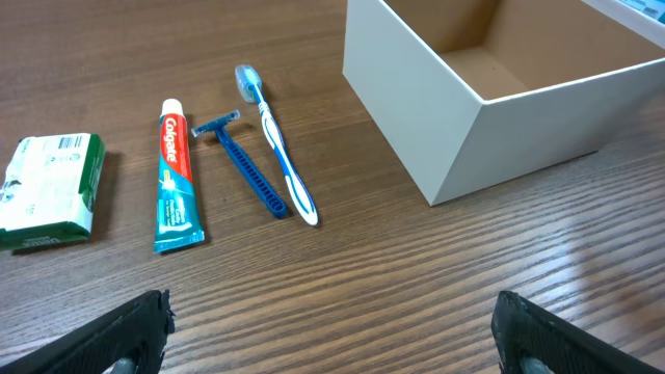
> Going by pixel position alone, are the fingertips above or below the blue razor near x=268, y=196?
below
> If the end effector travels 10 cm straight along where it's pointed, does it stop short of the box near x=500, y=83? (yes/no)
yes
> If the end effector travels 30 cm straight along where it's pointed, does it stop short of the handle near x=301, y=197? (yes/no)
no
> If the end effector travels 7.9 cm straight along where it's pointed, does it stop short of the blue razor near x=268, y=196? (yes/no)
yes
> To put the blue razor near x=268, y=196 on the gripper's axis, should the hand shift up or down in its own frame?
down
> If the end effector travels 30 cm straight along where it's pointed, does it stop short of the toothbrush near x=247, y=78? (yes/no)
no
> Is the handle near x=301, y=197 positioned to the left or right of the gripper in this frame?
left
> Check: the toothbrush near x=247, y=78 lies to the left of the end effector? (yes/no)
yes
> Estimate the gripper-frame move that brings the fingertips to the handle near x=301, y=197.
left by 2.4 cm, down by 4.6 cm, forward by 15.3 cm
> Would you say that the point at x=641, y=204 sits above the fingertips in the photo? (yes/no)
yes
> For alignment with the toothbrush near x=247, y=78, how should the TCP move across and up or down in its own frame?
left by 8.1 cm, up by 2.5 cm
